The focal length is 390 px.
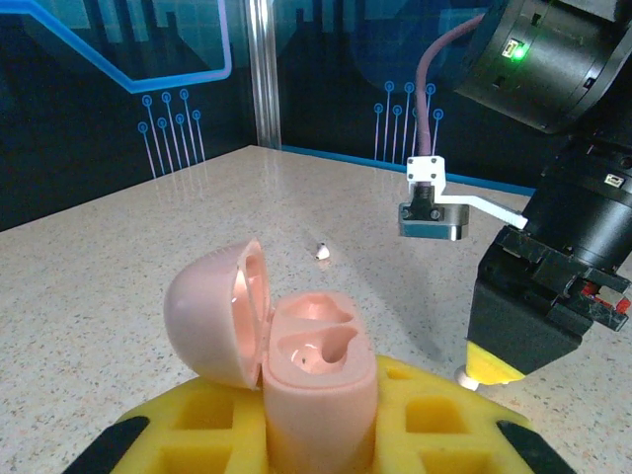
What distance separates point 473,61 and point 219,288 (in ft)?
0.612

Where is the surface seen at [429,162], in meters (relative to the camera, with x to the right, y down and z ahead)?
(0.068, -0.044, 0.231)

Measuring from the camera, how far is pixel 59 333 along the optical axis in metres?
0.321

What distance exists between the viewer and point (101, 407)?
0.256 metres

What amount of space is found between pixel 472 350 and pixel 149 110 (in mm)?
604

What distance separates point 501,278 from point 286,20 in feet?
2.267

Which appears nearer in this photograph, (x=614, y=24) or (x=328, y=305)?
(x=328, y=305)

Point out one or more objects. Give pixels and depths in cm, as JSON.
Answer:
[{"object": "pink charging case", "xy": [318, 379], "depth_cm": 6.1}, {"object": "earbud", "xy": [463, 376], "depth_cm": 25.2}]

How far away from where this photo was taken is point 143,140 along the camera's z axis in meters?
0.627

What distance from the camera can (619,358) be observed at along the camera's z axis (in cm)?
28.0

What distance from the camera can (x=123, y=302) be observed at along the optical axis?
35.5 cm

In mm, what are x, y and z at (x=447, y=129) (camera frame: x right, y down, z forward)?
(220, -177, 638)

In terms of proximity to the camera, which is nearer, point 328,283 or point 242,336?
point 242,336

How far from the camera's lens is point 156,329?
1.059ft

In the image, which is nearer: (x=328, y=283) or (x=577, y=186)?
(x=577, y=186)

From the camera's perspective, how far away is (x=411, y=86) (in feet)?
2.117

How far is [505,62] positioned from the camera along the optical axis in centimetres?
18.0

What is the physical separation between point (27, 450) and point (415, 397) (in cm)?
27.1
